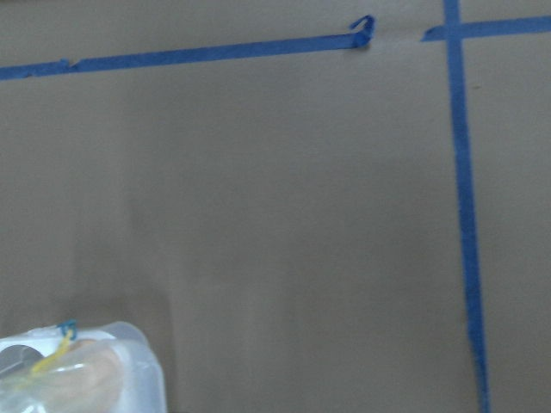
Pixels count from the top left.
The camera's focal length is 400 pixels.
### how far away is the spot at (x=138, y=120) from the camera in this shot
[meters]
The camera is 0.28 m from the spot at (x=138, y=120).

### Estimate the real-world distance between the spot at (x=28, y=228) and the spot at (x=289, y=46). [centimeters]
Looks like 23 cm.

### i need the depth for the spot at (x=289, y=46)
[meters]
0.27 m or so.

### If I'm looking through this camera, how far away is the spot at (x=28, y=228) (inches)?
11 in.

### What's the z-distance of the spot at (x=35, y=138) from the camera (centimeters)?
About 30 cm from the camera.

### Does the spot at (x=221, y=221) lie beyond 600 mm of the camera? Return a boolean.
false

